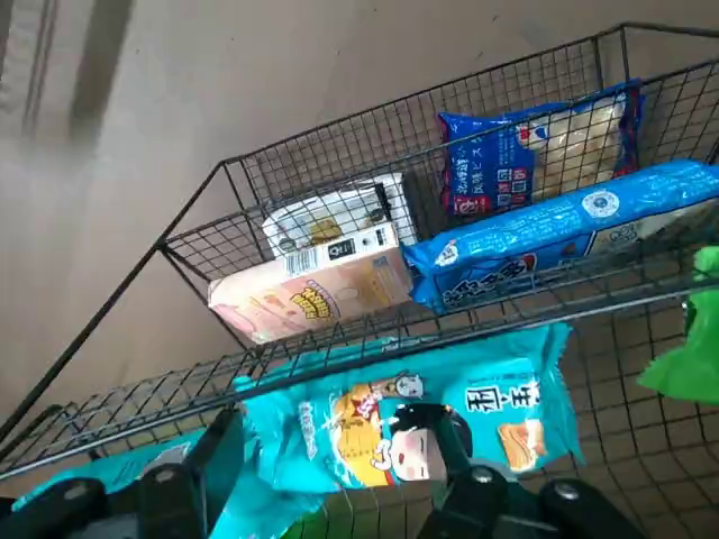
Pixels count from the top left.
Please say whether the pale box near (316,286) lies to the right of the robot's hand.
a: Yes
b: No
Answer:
b: No
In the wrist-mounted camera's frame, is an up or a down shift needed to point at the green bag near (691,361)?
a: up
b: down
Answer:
a: up
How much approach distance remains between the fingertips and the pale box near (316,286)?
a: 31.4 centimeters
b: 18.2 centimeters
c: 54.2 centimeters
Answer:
b: 18.2 centimeters
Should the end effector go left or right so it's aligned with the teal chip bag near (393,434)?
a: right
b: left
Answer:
a: right
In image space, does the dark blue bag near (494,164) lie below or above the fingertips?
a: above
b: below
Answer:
a: above
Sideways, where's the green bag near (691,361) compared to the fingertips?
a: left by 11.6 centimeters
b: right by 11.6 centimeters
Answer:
b: right by 11.6 centimeters
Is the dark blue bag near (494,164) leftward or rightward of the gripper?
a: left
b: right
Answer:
b: right
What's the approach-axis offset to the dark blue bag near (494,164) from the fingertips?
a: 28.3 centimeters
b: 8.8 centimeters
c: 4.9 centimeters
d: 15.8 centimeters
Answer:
a: 28.3 centimeters
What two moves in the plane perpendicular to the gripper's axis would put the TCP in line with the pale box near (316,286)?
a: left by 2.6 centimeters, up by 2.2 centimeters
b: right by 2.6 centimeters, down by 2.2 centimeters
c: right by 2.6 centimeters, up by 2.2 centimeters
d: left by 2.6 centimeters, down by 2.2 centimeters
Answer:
a: left by 2.6 centimeters, up by 2.2 centimeters
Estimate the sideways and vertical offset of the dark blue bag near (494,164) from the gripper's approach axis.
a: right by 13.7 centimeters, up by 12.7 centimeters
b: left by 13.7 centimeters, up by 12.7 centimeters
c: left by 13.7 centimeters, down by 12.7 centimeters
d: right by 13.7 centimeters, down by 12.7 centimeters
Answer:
a: right by 13.7 centimeters, up by 12.7 centimeters
